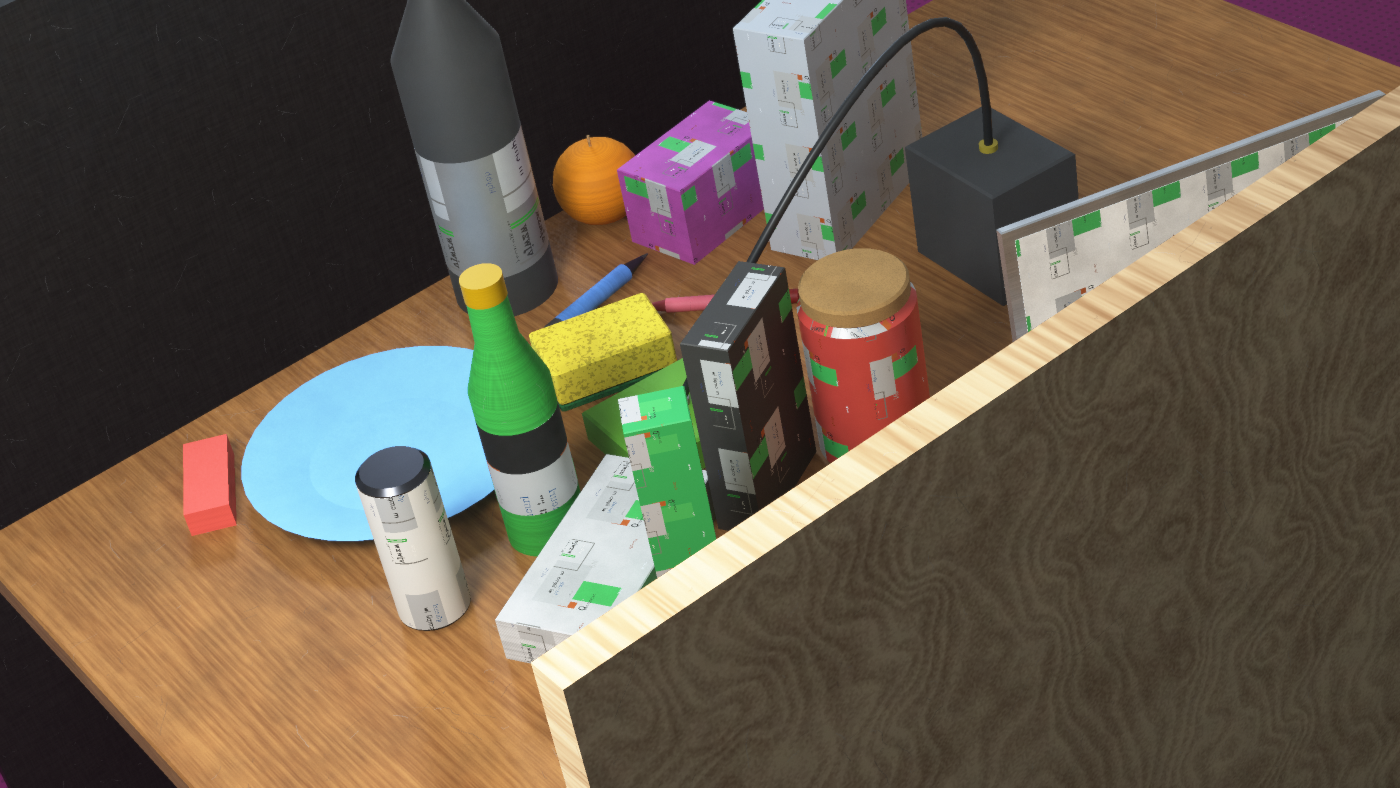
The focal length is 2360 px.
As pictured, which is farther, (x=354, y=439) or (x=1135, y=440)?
(x=354, y=439)

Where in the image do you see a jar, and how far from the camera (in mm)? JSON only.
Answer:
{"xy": [860, 345], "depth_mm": 1651}

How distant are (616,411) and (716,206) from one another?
263 millimetres

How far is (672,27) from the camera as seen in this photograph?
2.48 m

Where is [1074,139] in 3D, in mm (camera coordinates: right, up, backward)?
(323, 219, -2037)

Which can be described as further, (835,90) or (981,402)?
(835,90)

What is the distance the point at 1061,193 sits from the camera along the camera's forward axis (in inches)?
72.57

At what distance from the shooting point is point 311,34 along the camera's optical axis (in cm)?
220.9

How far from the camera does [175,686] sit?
5.494ft

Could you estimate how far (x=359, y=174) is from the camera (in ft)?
7.58

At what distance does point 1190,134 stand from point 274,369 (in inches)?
36.32

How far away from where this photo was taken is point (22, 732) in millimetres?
2329

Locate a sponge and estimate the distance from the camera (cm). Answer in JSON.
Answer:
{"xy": [604, 350], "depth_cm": 184.1}

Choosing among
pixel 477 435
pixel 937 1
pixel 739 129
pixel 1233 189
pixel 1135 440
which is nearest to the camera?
pixel 1135 440

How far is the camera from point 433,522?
1.62 m

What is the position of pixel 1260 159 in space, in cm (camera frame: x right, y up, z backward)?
(39.2, 16.4, -165.4)

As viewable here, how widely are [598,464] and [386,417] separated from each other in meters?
0.19

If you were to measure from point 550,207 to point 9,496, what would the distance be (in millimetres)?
631

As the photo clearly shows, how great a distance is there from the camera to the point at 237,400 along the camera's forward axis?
1.93 meters
